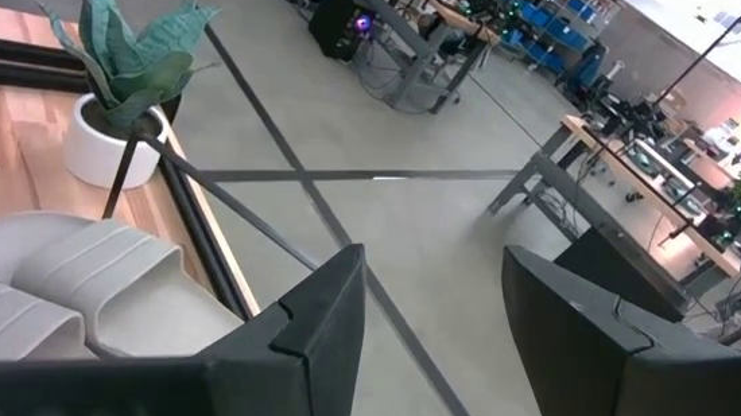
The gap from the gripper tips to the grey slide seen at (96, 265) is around thirty-five centimetres.
